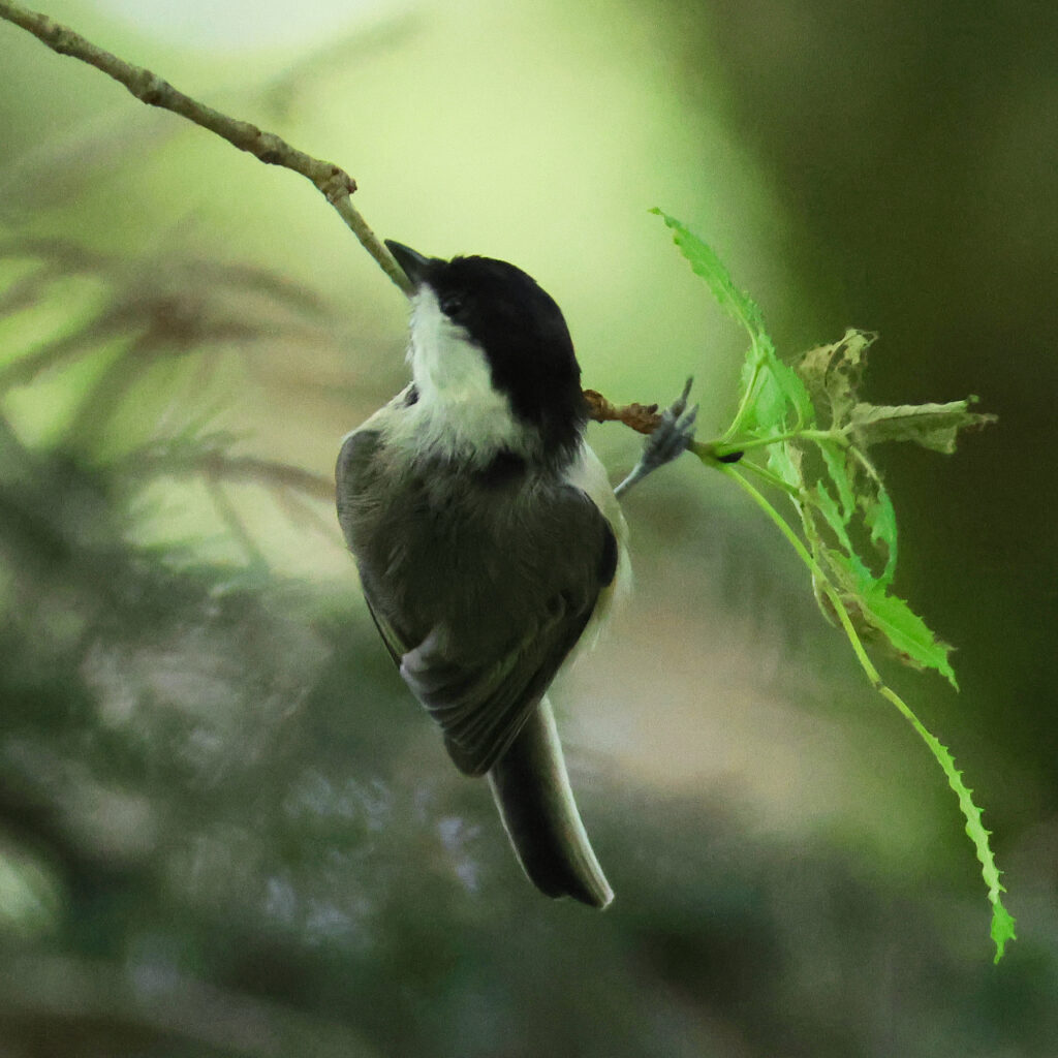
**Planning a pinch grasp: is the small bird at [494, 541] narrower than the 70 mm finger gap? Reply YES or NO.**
YES

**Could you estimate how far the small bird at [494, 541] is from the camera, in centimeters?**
Roughly 27.0 cm

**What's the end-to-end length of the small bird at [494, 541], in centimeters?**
Roughly 11.7 cm

